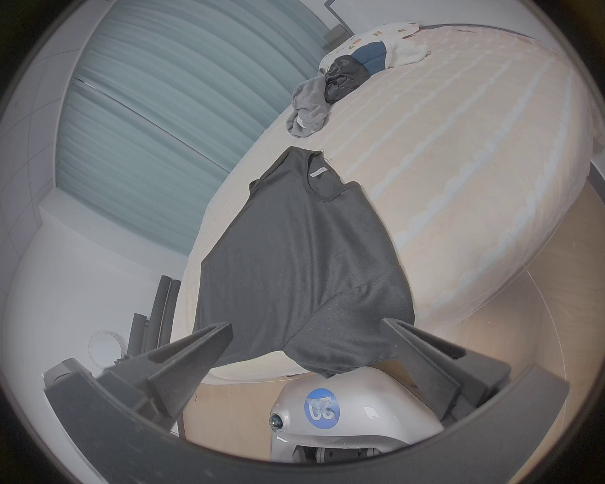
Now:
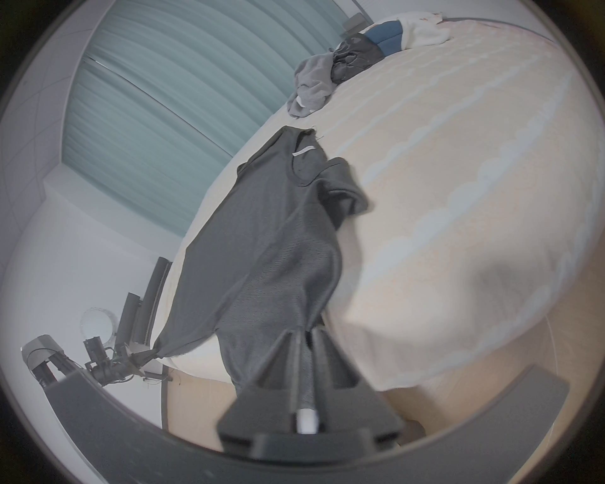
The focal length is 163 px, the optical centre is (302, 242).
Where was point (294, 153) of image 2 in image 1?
[310, 174]
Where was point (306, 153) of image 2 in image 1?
[321, 174]
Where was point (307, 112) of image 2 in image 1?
[308, 132]
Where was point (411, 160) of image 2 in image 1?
[402, 181]
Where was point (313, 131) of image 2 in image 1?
[321, 153]
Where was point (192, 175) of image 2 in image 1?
[190, 193]
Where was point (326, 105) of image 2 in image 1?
[325, 126]
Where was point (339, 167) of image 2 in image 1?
[355, 189]
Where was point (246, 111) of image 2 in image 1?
[239, 127]
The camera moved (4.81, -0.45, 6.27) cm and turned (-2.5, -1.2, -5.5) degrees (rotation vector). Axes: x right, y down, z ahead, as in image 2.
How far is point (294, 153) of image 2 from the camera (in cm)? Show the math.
Same point in image 1: (310, 174)
Lens distortion: too large to triangulate
Depth ~ 25.2 cm
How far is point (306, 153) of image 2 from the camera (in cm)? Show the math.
Same point in image 1: (321, 174)
Lens distortion: too large to triangulate
Depth ~ 22.6 cm
